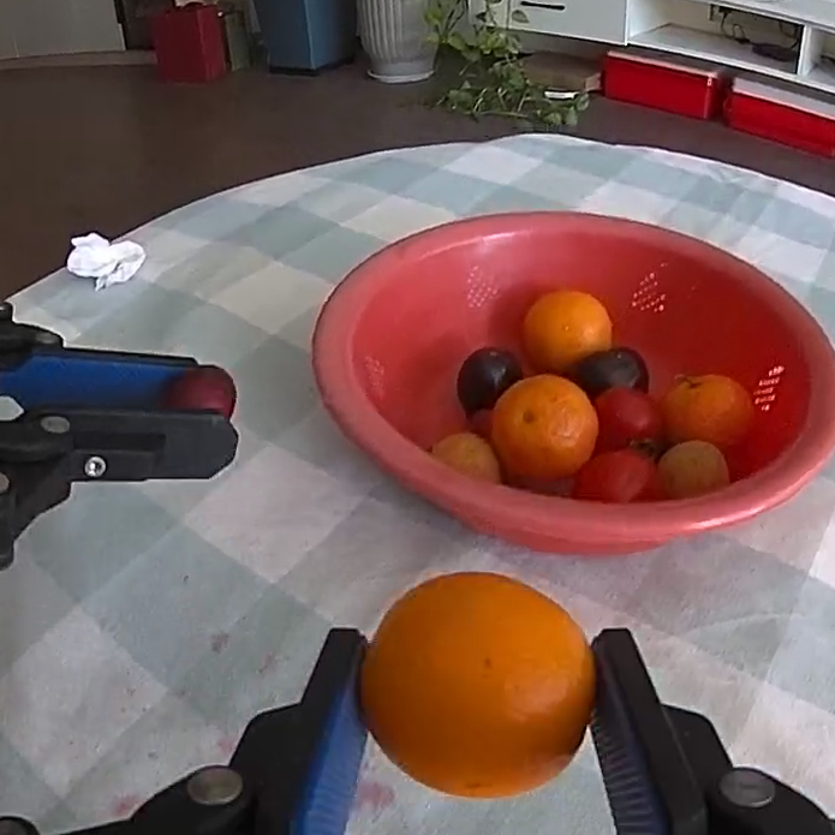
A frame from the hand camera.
- Test: the orange at column 476, row 683 width greater than 6 cm? Answer yes or no.
- no
- Could you work out the distance between the orange at column 476, row 683 and the white tissue at column 102, row 260 (cm)? Reply in plain English.
- Going straight from the orange at column 476, row 683 to the white tissue at column 102, row 260 covers 39.5 cm.
